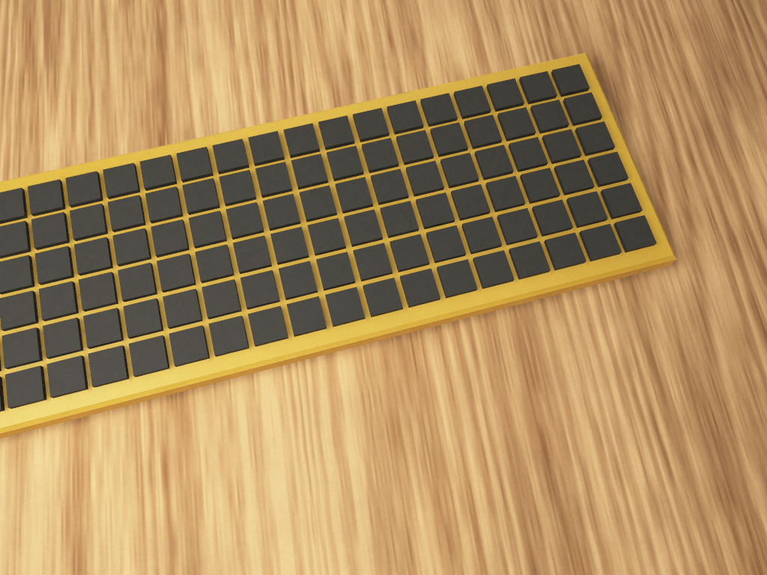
Query: Tell me the distance from the camera to the keyboard at [311, 238].
(a) 0.164 m (b) 0.318 m
Result: (b)
Query: What distance separates the keyboard at [311, 238] from the point at [477, 188]?
(a) 0.089 m (b) 0.044 m
Result: (a)
Query: Is the point at [317, 219] less than 0.2 m from the camera?
(a) No (b) Yes
Result: (a)
Query: the depth at the point at [477, 188]?
(a) 0.328 m (b) 0.070 m (c) 0.151 m
Result: (a)
